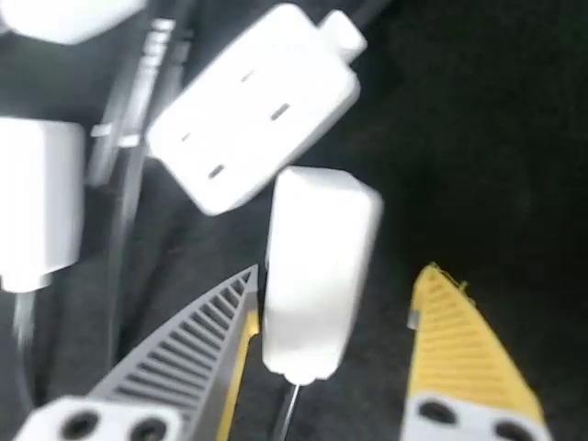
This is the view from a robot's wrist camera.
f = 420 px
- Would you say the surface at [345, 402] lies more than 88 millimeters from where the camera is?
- yes
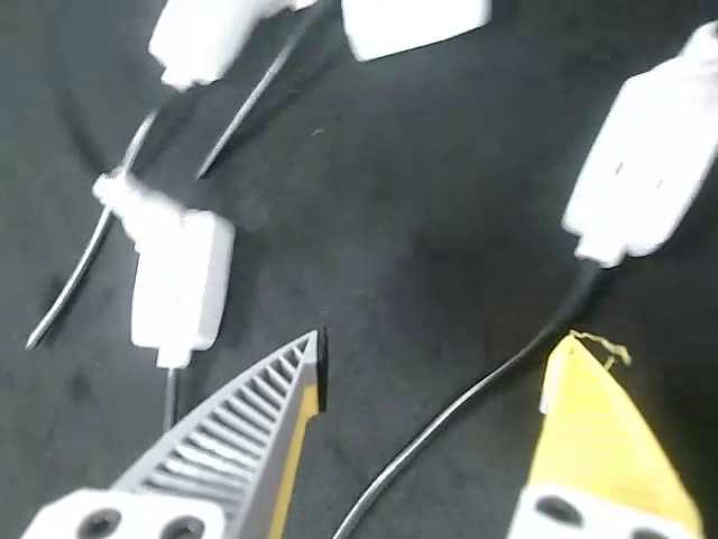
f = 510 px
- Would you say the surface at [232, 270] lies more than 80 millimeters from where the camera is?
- yes
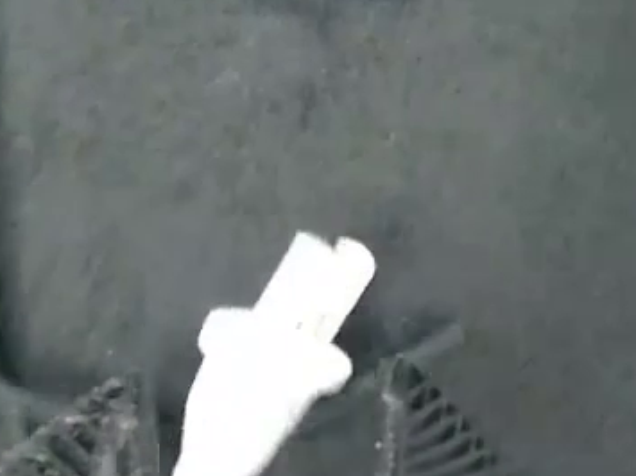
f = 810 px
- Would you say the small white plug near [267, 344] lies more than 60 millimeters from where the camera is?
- yes
